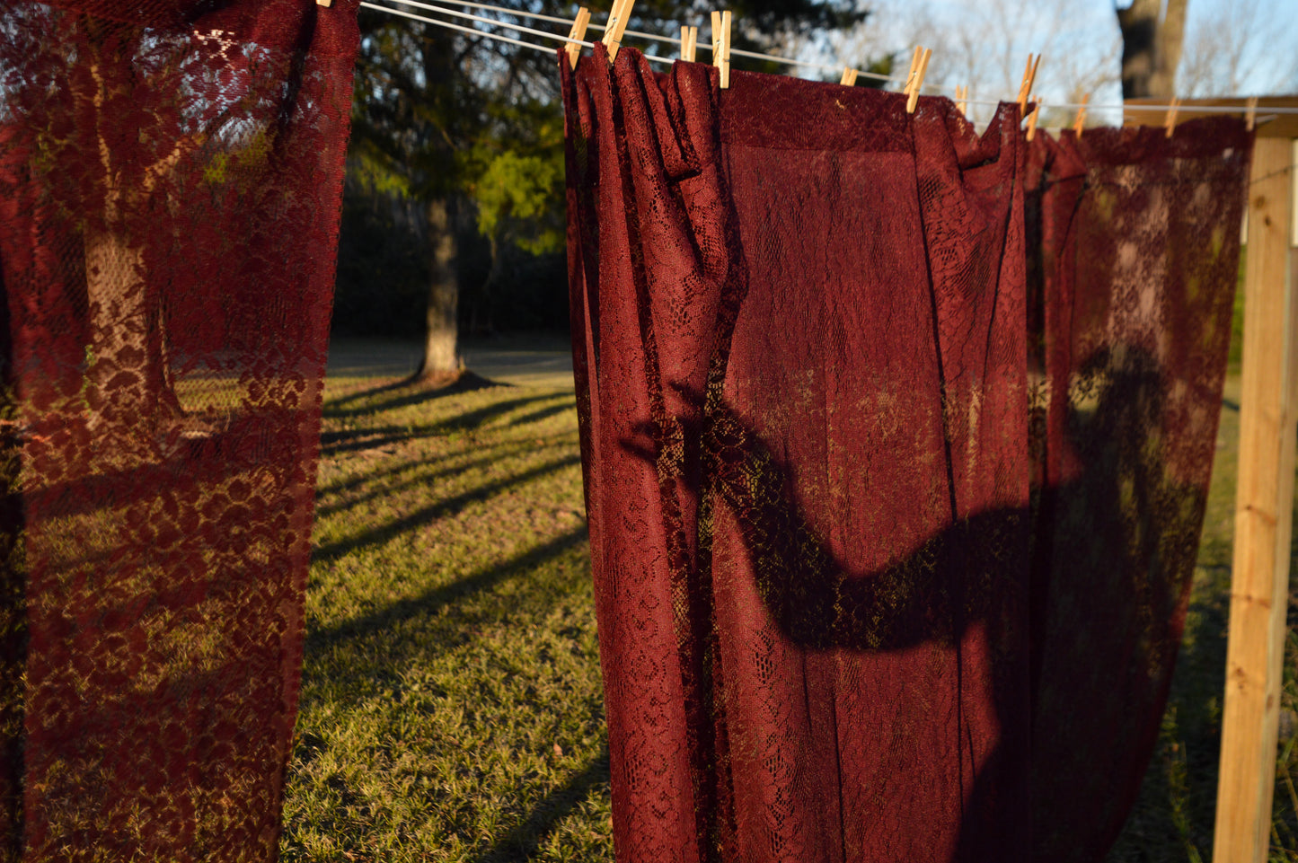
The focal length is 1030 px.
Taking depth into account, what's the distance between the surface at (757, 666) and the wooden clothespin at (722, 44)? Use meters.
=> Just about 0.655 m.
Taking depth into account, what's the distance between the surface at (4, 40) and the surface at (1081, 707)? Use meters.
=> Just about 1.418 m.
Depth to the surface at (4, 40), please. Use meters.
=> The surface at (4, 40) sits about 0.933 m away.
Camera distance of the wooden clothespin at (722, 44)? Use meters.
=> It's 1.080 m away.
distance from camera to the surface at (757, 666)? Use meters.
=> About 1.096 m from the camera.
Tell me the distance from the camera to the surface at (667, 682). Use meters.
=> 1.064 m.
how far away is the surface at (1081, 707) from the camera in this shot
Use meters.
=> 1.356 m.
